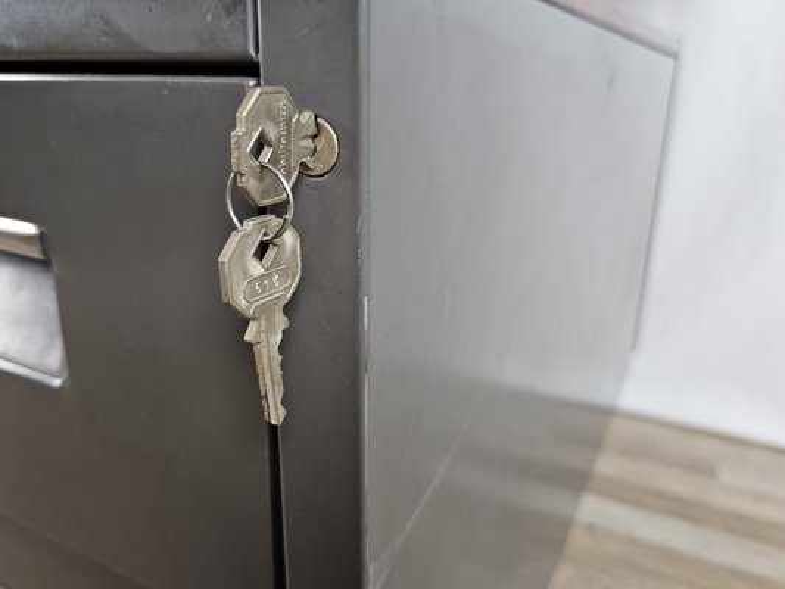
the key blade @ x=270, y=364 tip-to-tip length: 28 millimetres
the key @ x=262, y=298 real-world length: 46 millimetres
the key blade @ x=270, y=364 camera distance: 250 millimetres
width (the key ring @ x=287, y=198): 16 millimetres
